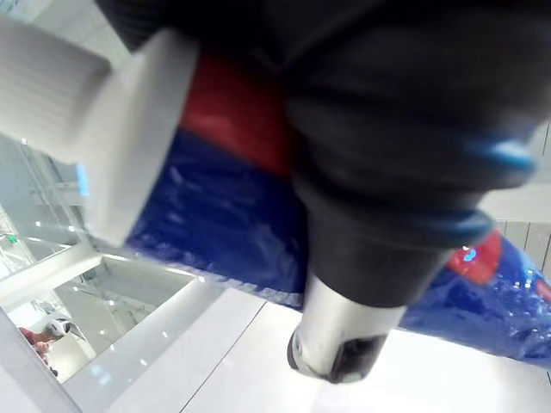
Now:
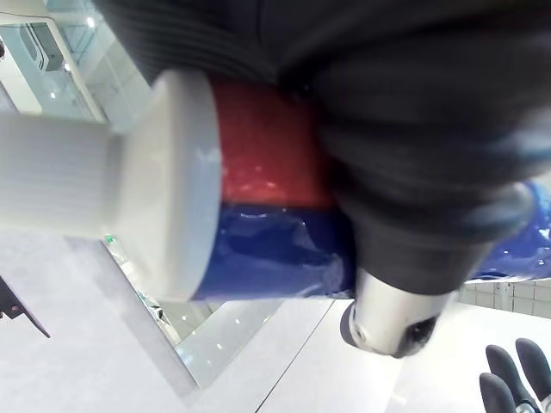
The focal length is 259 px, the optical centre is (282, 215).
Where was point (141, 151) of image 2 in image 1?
moved
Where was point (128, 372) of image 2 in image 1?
out of view
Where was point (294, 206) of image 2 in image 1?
moved
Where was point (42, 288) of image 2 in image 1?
out of view
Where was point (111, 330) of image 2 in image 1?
out of view
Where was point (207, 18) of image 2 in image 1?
moved
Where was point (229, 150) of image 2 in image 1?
moved
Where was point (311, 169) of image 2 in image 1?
moved
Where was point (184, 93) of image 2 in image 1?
moved
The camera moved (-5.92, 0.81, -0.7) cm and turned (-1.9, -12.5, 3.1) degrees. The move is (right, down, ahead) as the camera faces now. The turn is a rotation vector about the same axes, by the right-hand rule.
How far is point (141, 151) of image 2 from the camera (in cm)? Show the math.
In image 1: it moved, so can't triangulate
Depth by eye ≈ 5.5 cm
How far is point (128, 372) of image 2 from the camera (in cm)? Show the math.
In image 1: out of view, so can't triangulate
Depth by eye ≈ 45.2 cm
